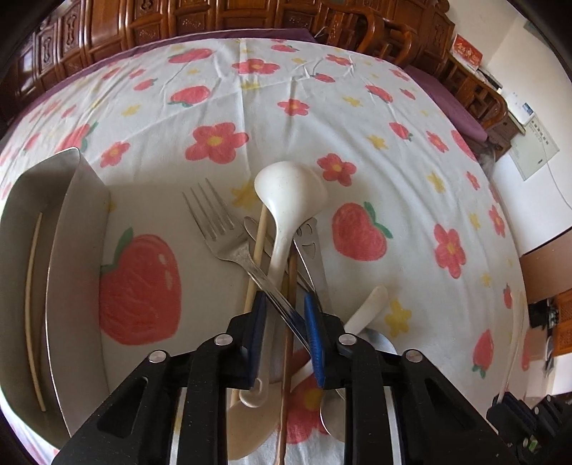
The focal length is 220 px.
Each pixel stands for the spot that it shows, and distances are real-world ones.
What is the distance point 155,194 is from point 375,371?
0.177 m

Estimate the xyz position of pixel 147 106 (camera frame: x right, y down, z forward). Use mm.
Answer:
(-164, -162, 185)

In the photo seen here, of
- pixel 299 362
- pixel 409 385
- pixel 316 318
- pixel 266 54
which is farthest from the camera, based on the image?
pixel 266 54

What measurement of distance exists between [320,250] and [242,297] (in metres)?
0.061

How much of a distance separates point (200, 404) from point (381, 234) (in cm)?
16.5

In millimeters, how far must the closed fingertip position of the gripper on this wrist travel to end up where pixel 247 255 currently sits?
38

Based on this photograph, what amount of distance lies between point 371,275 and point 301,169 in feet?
0.297

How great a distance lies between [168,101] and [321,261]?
24.5 centimetres

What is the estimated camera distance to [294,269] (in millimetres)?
137

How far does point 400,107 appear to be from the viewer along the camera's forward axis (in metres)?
0.262

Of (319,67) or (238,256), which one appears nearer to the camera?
(238,256)

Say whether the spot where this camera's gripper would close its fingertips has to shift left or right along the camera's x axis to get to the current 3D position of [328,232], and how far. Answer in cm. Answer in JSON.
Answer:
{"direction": "right", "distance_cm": 3.1}

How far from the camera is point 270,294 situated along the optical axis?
0.412 feet

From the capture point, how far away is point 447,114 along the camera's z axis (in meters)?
0.537

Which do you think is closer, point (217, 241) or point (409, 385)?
point (409, 385)

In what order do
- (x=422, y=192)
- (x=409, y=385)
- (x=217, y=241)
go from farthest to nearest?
(x=422, y=192) > (x=217, y=241) > (x=409, y=385)

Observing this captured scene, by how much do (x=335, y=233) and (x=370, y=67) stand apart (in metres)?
0.409

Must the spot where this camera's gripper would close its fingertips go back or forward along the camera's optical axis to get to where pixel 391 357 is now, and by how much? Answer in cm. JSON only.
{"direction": "back", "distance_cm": 5.8}

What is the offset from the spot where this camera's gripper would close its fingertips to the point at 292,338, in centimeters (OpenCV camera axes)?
(0.4, 2.2, -0.7)

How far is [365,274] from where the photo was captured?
0.492 ft

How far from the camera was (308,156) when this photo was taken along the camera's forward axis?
7.17 inches

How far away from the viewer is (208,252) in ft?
0.455

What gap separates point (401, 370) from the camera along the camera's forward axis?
0.064 m

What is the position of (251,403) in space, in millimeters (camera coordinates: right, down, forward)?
(-19, 86, 94)

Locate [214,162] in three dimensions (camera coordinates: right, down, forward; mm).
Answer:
(-58, -66, 165)

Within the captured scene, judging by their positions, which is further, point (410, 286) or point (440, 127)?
point (440, 127)

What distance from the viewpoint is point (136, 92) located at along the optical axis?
0.195 metres
